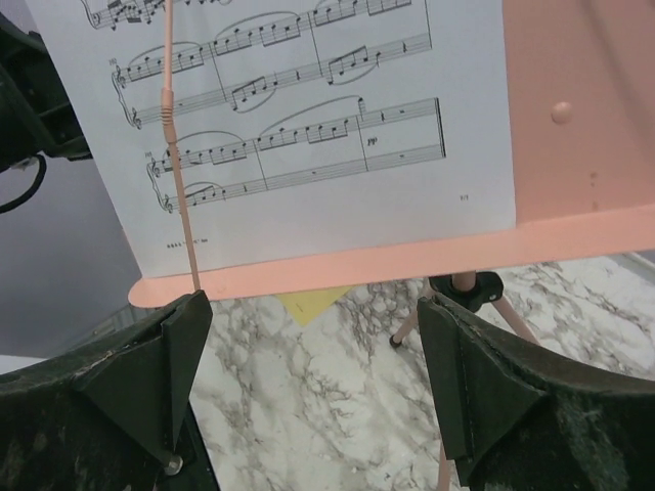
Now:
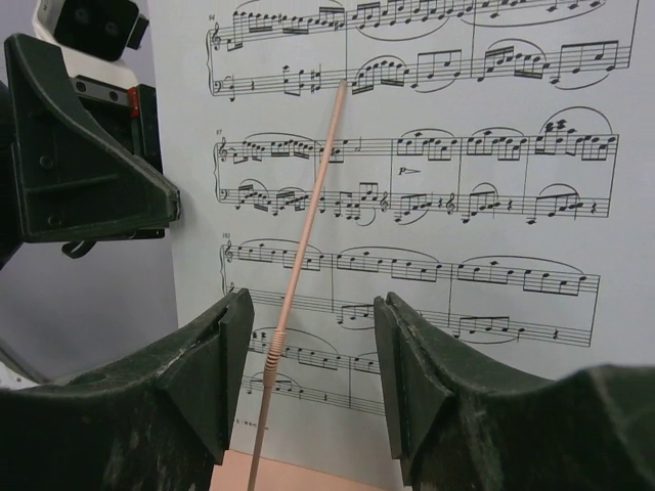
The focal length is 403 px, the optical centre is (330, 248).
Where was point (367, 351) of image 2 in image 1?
[265, 128]
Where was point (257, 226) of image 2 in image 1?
[137, 41]
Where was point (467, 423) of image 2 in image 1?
on the gripper
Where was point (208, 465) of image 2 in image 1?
on the gripper
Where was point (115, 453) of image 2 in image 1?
on the gripper
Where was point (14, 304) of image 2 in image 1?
out of view
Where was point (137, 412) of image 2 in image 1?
on the gripper
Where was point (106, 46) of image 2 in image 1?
out of view
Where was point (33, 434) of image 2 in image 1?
on the gripper
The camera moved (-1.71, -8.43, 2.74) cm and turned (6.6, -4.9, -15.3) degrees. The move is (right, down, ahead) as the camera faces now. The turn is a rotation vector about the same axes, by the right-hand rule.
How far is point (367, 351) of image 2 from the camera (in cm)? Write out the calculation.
Same point in image 1: (265, 128)
Lens distortion: small
Corrected for the turn = (265, 128) rotated by (-6.6, 4.9, 15.3) degrees = (328, 169)
Parallax in y = 169 - 351 = -182 px
Pixels from centre = 169 - 248 = -79 px
Depth = (focal length * move down - pixels from centre * move ahead) / parallax = (403 * (-8.43) - (-79) * 2.74) / (-182) = (-3397.29 - (-216.46)) / (-182) = -3180.83 / (-182) = 17.5 cm
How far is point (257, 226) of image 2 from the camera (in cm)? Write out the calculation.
Same point in image 1: (137, 41)
Lens distortion: small
Corrected for the turn = (137, 41) rotated by (-6.6, 4.9, 15.3) degrees = (236, 66)
Parallax in y = 66 - 226 = -160 px
Pixels from centre = 66 - 248 = -182 px
Depth = (focal length * move down - pixels from centre * move ahead) / parallax = (403 * (-8.43) - (-182) * 2.74) / (-160) = (-3397.29 - (-498.68)) / (-160) = -2898.61 / (-160) = 18.1 cm
